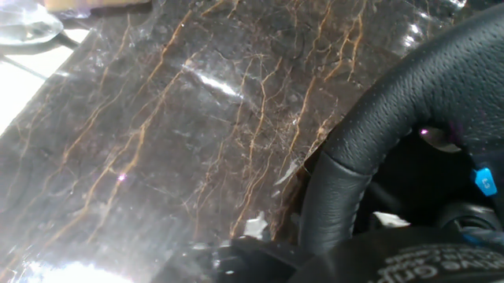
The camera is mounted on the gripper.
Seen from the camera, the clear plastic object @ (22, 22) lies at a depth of 11.2 inches.
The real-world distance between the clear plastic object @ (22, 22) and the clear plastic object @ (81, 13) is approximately 1.9 inches.
